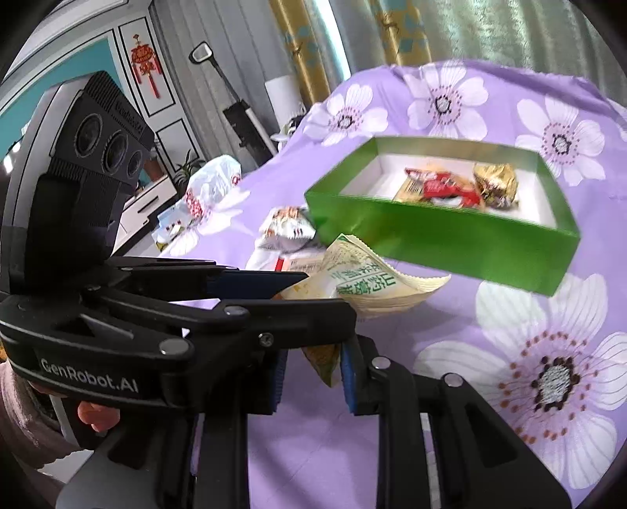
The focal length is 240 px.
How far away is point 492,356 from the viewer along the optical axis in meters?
0.129

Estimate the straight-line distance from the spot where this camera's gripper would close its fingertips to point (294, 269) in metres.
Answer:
0.127

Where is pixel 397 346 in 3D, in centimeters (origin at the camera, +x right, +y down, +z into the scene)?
(6.3, 6.8, 16.6)

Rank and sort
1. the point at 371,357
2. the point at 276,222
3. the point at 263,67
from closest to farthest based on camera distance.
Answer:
the point at 371,357
the point at 276,222
the point at 263,67

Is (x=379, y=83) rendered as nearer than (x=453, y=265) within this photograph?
No

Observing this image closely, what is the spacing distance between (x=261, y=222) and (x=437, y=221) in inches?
10.18

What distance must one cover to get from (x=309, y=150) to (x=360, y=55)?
0.700 metres

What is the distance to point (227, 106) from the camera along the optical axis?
1.529m

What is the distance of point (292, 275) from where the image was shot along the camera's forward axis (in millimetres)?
136

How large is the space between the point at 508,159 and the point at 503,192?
0.072 meters

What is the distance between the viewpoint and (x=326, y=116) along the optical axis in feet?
2.061

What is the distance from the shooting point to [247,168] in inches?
75.64

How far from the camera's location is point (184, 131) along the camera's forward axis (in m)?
1.907

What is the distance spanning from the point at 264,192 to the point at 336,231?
242mm

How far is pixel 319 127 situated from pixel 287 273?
0.604 metres

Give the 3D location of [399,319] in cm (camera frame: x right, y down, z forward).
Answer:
(6.9, 5.2, 18.3)

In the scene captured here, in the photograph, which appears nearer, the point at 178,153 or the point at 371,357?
the point at 371,357

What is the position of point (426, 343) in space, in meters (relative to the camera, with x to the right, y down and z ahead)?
(0.084, 0.066, 0.159)

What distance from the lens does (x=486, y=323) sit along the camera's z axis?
0.494 ft

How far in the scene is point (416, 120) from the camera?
0.491m

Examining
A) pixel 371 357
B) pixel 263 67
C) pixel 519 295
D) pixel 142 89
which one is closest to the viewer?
pixel 371 357

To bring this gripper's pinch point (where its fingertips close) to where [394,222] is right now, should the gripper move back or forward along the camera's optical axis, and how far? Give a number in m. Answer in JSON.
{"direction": "forward", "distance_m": 0.074}

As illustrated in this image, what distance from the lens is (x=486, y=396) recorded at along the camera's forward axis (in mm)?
109

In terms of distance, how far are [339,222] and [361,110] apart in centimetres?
51.4

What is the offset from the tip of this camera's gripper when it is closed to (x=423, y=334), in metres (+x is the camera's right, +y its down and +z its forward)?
(0.082, 0.024, 0.037)

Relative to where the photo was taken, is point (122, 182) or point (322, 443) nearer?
point (122, 182)

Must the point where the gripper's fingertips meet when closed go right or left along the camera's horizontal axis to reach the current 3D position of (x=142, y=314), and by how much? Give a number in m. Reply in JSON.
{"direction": "left", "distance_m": 0.052}
